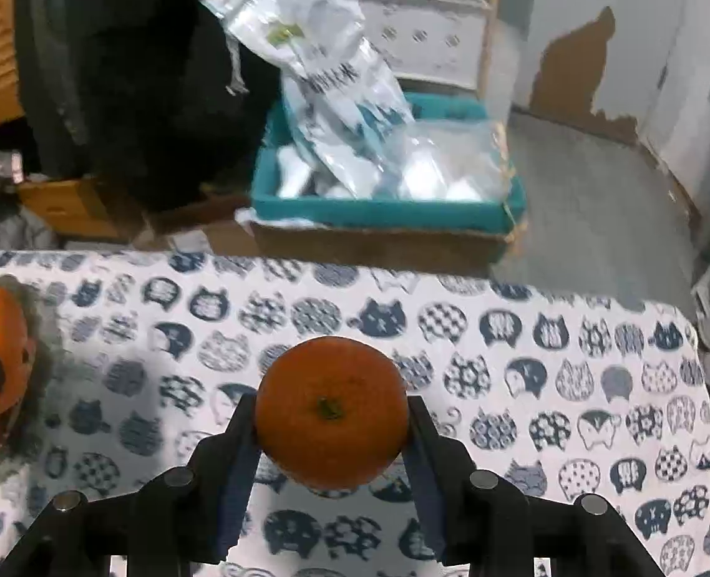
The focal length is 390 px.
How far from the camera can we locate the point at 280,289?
1.098 feet

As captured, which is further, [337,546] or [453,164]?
[453,164]

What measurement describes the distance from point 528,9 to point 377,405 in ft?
3.473

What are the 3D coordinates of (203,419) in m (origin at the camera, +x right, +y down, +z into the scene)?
(-0.118, 0.102, 0.273)

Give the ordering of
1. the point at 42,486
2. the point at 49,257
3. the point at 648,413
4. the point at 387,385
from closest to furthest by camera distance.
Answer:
the point at 387,385
the point at 42,486
the point at 648,413
the point at 49,257

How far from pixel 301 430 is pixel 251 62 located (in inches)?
21.53

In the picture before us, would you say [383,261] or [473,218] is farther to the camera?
[383,261]

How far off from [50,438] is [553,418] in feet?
1.447

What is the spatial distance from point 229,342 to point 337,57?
424 mm

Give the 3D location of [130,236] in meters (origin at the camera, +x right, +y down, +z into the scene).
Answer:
(-0.577, -0.144, 0.871)

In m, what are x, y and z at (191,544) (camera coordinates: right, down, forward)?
(-0.032, 0.051, 0.059)

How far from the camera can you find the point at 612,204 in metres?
1.074

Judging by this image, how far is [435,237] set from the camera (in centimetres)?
49.6

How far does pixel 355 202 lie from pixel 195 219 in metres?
0.475

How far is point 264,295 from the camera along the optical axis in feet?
1.093

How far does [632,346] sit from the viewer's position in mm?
308

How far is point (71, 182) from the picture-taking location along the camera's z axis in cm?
69.9

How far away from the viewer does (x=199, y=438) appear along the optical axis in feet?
0.867

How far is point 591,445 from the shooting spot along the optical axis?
268mm

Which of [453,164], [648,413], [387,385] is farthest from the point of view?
[453,164]

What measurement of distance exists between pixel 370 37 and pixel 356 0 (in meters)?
0.119

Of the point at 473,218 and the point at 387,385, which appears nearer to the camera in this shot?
the point at 387,385

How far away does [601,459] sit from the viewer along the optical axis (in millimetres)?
259
